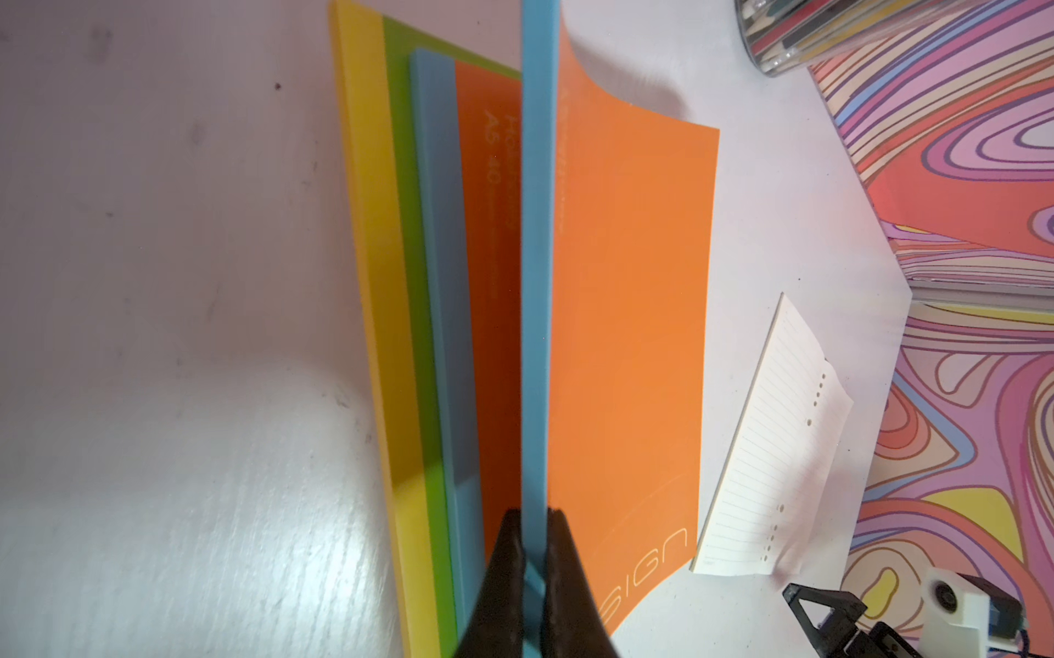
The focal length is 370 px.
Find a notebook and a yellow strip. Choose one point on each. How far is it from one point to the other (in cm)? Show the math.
Notebook: pixel (796, 412), depth: about 34.9 cm
Yellow strip: pixel (357, 26), depth: about 7.6 cm
Difference across the image: about 32.0 cm
Depth difference = 34.9 - 7.6 = 27.3 cm
Distance = sqrt(difference across the image^2 + depth difference^2) = sqrt(32.0^2 + 27.3^2) = 42.1 cm
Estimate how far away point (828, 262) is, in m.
0.346
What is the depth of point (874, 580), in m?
0.662
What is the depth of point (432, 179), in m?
0.085
